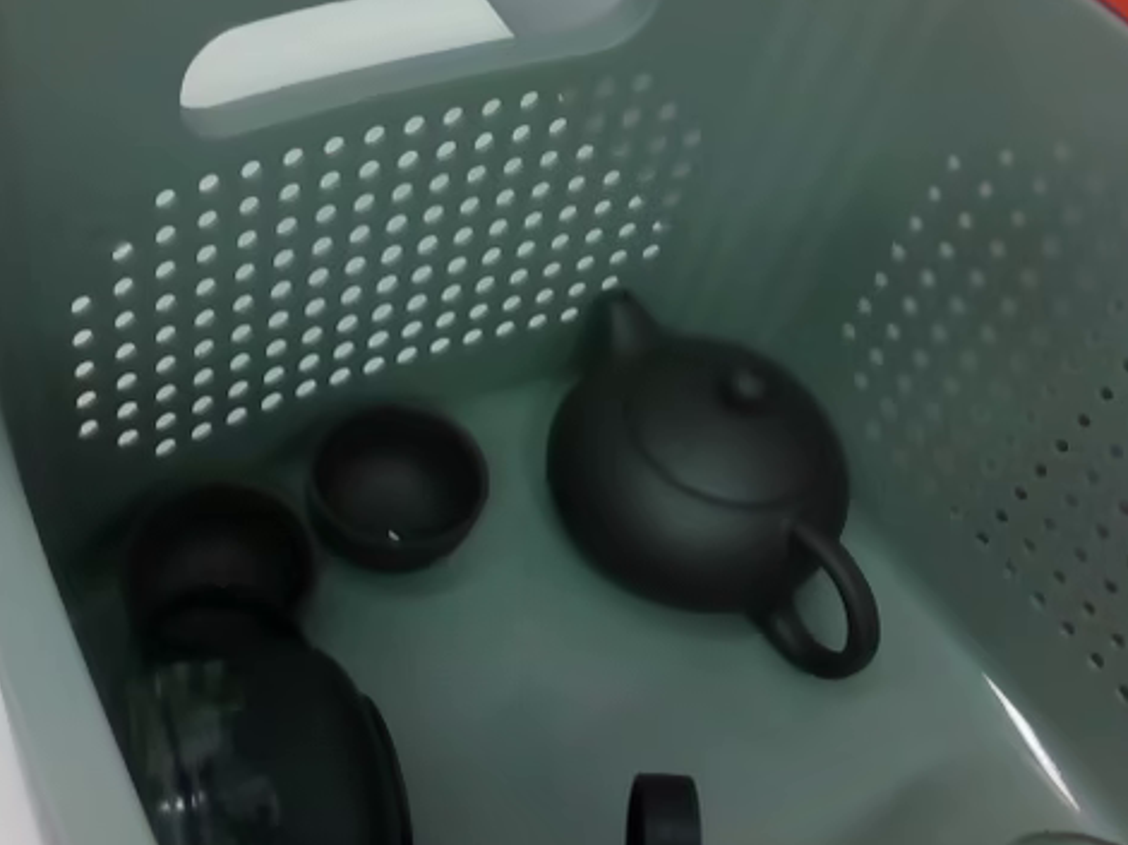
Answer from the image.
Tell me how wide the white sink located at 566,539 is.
I'd need a view that shows the white sink, and this one doesn't.
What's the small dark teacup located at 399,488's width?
Probably around 46 millimetres.
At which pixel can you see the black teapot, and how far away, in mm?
699,476, 368 millimetres
